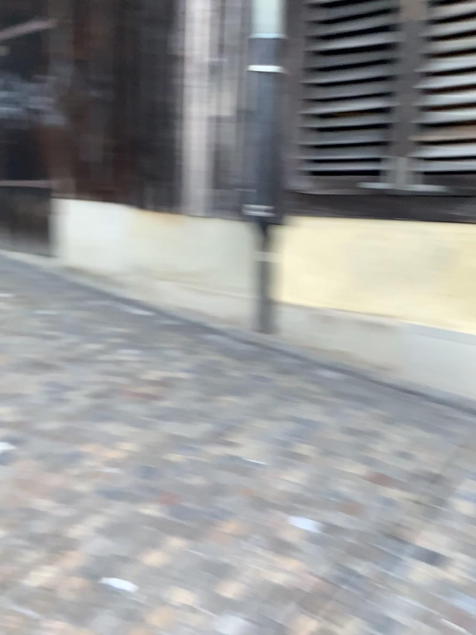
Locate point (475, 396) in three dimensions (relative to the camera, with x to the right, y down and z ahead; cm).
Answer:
(134, 44, 381)

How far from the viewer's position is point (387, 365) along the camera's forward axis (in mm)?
4130

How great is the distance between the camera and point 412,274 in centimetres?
399

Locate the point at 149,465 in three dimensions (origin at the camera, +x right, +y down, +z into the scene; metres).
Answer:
(-0.37, 0.62, 2.82)

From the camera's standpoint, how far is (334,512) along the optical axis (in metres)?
2.57

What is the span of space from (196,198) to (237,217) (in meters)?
0.39

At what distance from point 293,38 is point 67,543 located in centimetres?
339

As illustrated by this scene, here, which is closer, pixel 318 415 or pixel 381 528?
pixel 381 528

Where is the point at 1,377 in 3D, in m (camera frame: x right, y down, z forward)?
(-1.26, 0.32, 3.61)

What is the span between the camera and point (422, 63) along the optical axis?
3.76 metres

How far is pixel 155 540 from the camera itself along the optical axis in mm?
2302

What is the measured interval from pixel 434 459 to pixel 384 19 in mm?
2537

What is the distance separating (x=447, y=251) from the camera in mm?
3817

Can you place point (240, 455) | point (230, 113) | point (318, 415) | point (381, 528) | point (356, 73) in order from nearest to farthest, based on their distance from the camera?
point (381, 528)
point (240, 455)
point (318, 415)
point (356, 73)
point (230, 113)

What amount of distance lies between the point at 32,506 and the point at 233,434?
1055 millimetres

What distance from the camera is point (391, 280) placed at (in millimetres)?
4087

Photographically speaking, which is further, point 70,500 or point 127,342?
point 127,342

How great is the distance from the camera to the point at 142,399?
351 cm

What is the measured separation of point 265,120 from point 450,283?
5.58 feet

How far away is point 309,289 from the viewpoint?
450 centimetres

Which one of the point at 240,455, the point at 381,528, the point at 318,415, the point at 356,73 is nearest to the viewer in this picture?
the point at 381,528

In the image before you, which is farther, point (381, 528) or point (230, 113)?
point (230, 113)

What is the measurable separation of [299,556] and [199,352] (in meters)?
2.18
